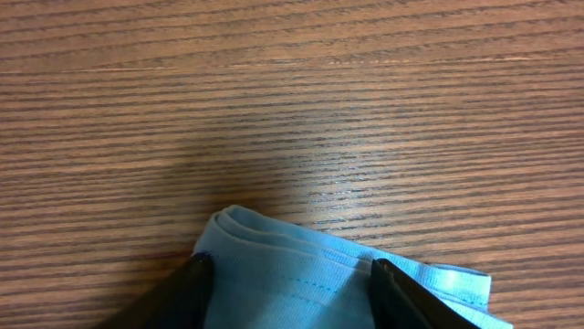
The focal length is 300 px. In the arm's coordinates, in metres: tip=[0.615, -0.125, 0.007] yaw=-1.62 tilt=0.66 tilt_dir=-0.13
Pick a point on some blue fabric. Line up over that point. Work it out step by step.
Blue fabric: at (293, 270)
Where the gripper would land: (289, 269)
Gap right in the image ≈ 0.001 m
Gap up in the image ≈ 0.000 m
Image right, in the arm's axes = (cos(yaw), sin(yaw)) = (cos(-1.62), sin(-1.62)) = (-0.049, -0.999)
Image up, in the arm's axes = (-sin(yaw), cos(yaw)) = (0.999, -0.049)
Move = gap right · image right + gap up · image up = 0.001 · (-0.049, -0.999) + 0.000 · (0.999, -0.049) = (0.000, -0.001) m
Target = tip + move = (0.615, -0.125) + (0.000, -0.001) = (0.615, -0.126) m
Length of the move = √(0.000² + (-0.001)²) = 0.001 m
Lined up before moving (within 0.02 m)? 0.001 < 0.02, so yes
